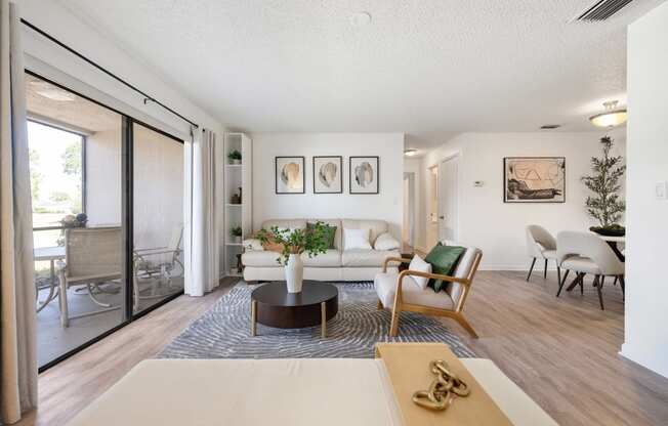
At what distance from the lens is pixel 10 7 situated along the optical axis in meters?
1.44

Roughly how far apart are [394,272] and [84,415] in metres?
2.96

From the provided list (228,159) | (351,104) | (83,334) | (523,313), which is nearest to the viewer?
(83,334)

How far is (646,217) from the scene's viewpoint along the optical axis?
1.94 metres

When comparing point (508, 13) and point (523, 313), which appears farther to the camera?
point (523, 313)

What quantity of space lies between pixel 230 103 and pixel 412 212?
5.69 m

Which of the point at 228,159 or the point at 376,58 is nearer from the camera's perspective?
the point at 376,58

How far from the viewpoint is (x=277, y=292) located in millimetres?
2594

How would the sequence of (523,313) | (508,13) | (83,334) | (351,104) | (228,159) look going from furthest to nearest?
(228,159) > (351,104) > (523,313) > (83,334) > (508,13)

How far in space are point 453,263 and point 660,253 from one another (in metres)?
1.31

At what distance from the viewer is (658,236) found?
1.88m

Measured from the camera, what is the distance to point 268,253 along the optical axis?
3.91 m

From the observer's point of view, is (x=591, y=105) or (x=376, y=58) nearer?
(x=376, y=58)

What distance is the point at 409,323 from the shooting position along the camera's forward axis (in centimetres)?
267

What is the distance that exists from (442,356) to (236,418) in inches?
33.6

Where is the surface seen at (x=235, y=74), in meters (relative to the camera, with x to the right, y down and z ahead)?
(-0.98, -1.38, 2.71)

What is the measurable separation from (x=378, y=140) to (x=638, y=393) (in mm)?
4149

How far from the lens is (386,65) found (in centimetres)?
253

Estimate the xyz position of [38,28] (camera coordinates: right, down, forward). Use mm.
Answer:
(-1826, -1143, 1682)

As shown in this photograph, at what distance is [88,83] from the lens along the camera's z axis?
2.06m

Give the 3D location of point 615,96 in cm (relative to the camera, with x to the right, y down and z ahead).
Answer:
(340, -141, 329)

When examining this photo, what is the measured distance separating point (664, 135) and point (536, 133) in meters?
3.45

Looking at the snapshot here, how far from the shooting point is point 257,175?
4902 millimetres
